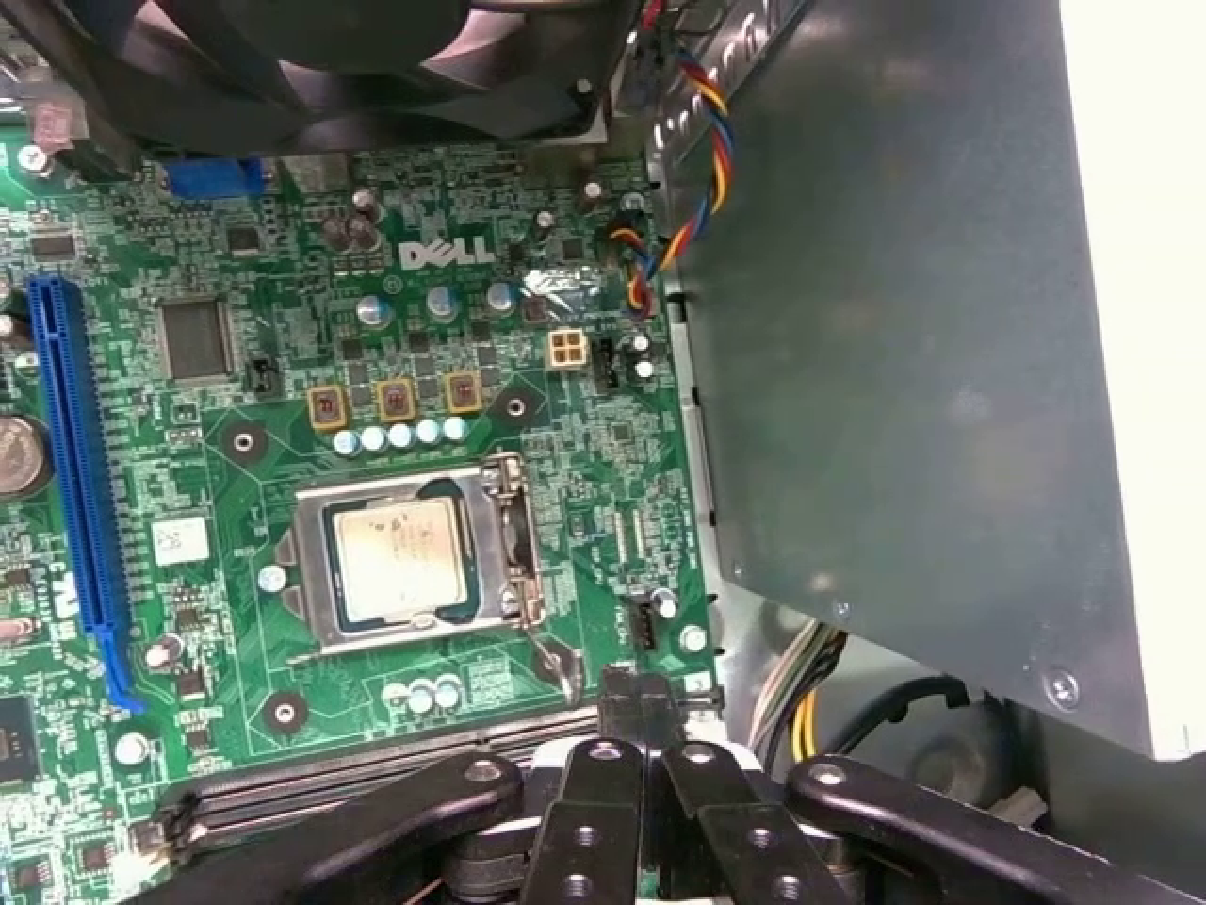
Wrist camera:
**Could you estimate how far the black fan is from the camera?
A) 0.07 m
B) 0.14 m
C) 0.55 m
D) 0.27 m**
B

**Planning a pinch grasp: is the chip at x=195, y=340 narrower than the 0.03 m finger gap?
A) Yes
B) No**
A

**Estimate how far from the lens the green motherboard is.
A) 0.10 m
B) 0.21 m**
B

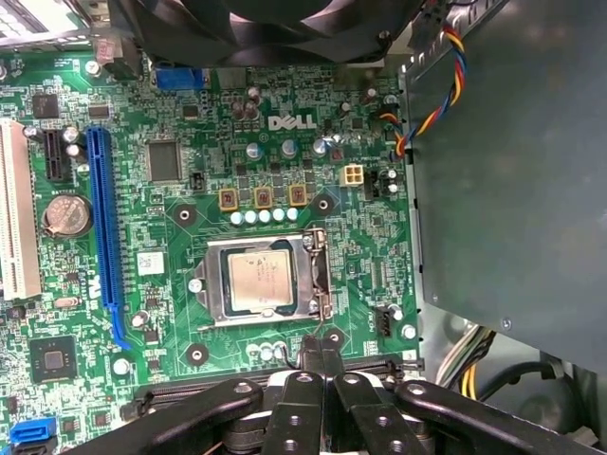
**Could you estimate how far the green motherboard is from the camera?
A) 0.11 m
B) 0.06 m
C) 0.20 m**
C

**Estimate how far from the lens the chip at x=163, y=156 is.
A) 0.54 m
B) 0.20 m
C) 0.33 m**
B

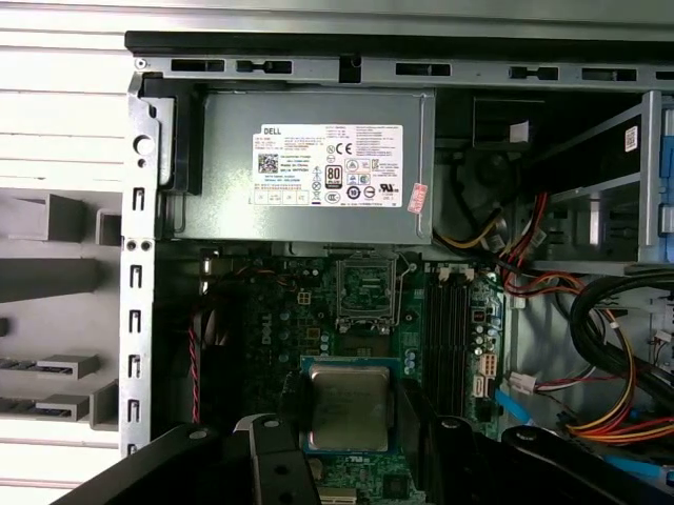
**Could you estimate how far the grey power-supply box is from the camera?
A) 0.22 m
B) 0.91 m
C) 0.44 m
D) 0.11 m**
A

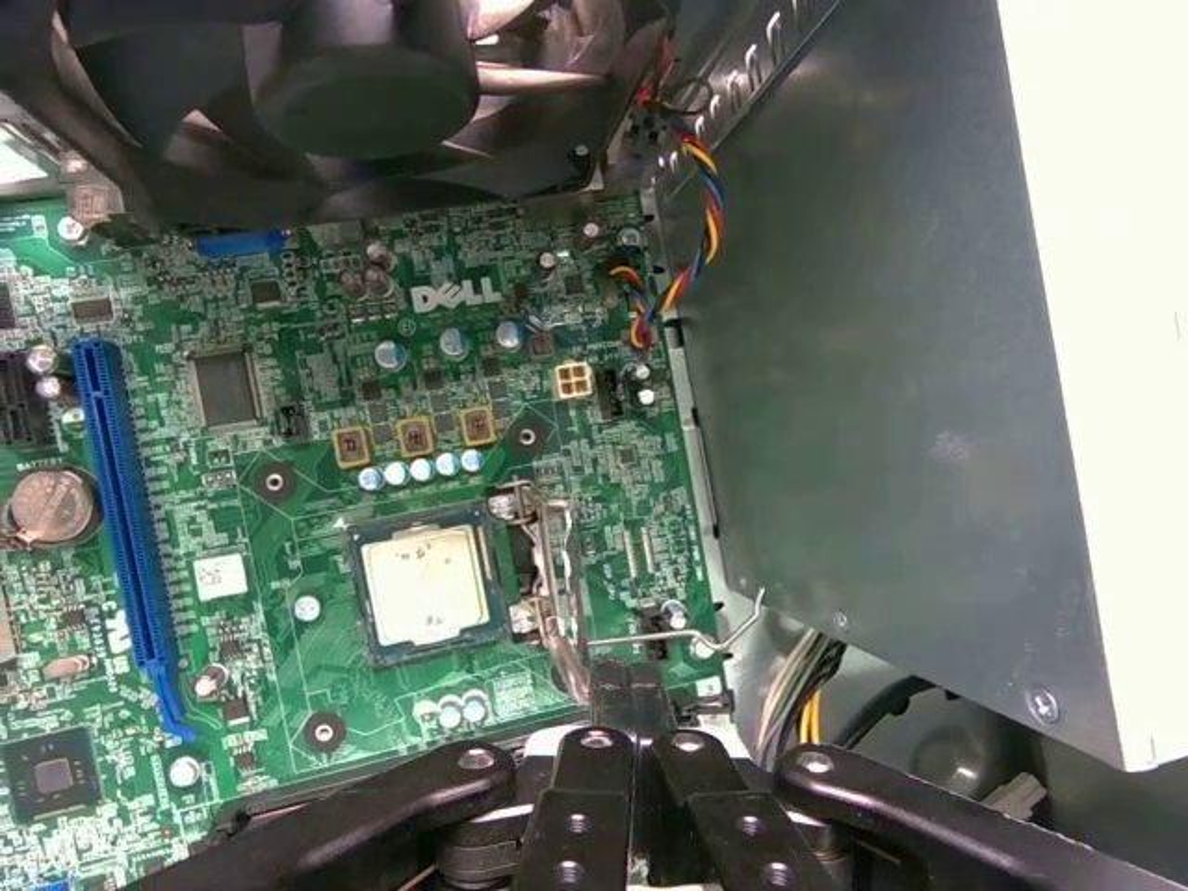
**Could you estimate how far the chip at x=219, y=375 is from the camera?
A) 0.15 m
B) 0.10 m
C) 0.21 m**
C

